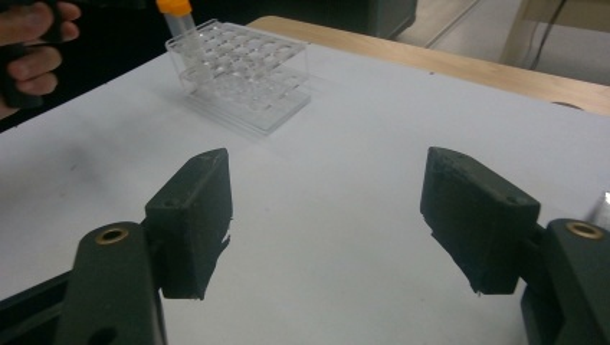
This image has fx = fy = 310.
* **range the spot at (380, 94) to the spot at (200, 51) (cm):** 22
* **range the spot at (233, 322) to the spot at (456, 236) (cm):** 18
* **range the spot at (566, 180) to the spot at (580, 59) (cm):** 188
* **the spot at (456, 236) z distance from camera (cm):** 9
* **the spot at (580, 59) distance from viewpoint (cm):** 160
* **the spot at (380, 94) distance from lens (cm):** 38
